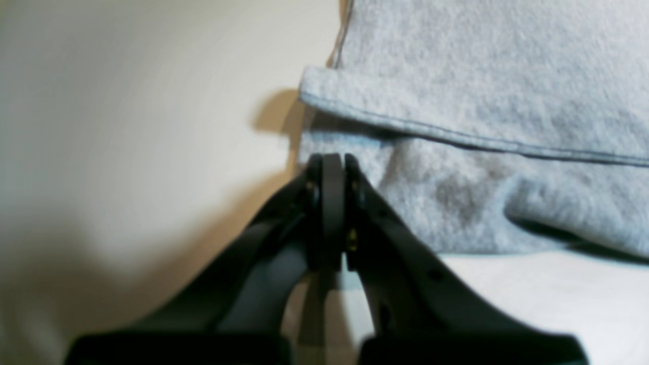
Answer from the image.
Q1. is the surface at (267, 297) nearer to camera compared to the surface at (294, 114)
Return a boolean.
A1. true

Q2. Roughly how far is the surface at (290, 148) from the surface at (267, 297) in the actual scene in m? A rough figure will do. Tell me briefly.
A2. About 0.08 m apart.

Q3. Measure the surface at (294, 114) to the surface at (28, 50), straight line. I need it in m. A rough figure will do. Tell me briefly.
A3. I get 0.18 m.

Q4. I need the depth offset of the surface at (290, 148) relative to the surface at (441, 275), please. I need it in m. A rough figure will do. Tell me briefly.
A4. By about 0.07 m.

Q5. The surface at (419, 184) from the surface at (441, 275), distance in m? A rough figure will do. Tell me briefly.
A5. Roughly 0.06 m in a straight line.

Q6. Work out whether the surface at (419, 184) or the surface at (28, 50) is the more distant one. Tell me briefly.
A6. The surface at (28, 50) is further away.

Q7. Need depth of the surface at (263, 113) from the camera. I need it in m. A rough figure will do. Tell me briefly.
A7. Somewhere near 0.14 m.

